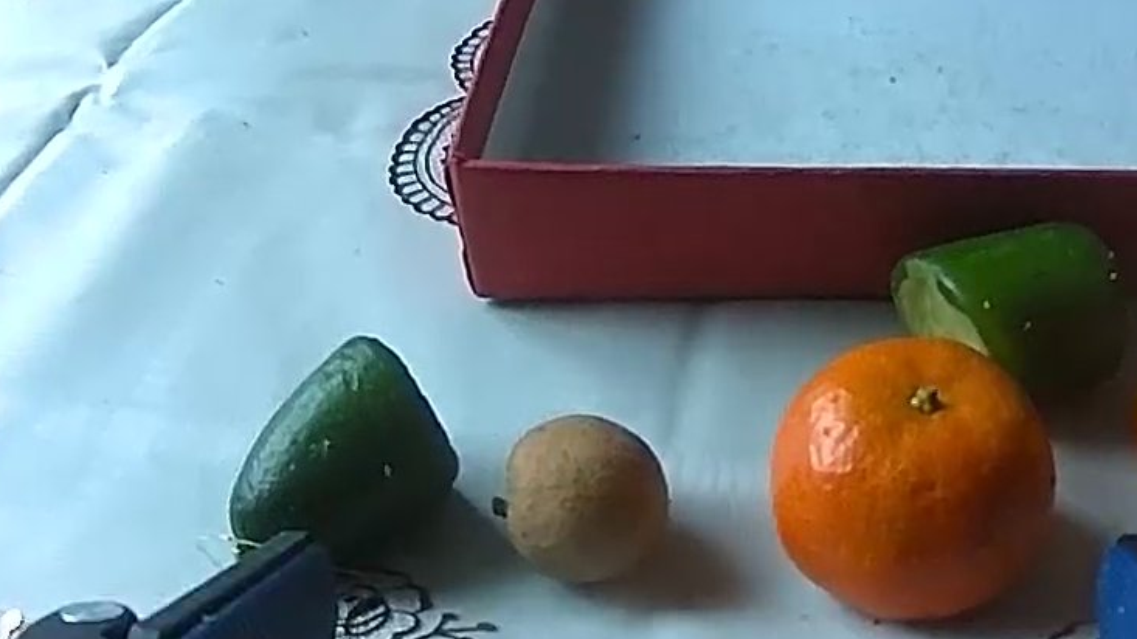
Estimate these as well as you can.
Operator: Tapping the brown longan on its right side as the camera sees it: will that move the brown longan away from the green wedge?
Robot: no
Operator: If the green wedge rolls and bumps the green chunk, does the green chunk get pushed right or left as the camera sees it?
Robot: right
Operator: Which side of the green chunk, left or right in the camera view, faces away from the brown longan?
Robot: right
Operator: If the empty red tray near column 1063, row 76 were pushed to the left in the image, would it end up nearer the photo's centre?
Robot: yes
